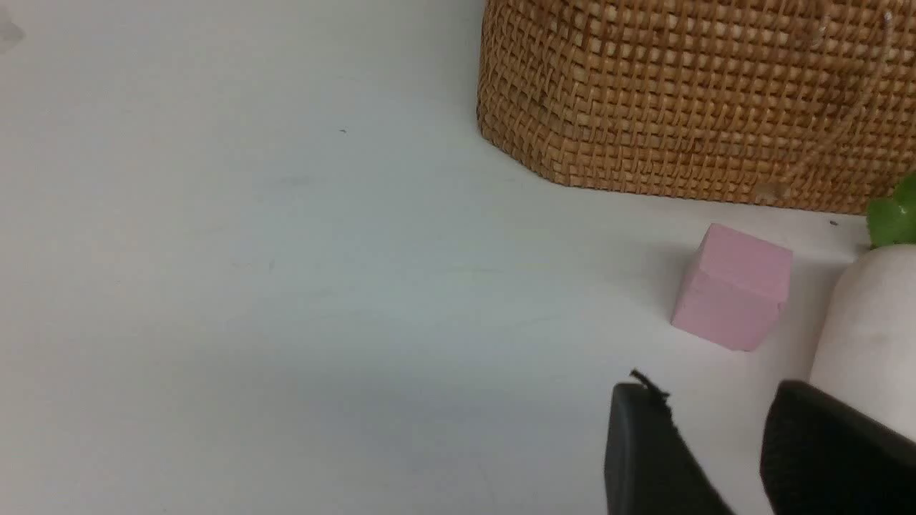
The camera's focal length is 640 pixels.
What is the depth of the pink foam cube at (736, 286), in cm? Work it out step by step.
True size ≈ 4.6 cm
Opposite edges: (714, 342), (756, 237)
Size in pixels = √((756 - 714)² + (342 - 237)²) = 113 px
Distance from the camera = focal length × true size / size in pixels = 640 × 4.6 / 113 = 26.1 cm
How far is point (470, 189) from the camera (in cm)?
32.4
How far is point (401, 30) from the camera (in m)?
0.432
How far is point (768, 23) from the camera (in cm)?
27.4
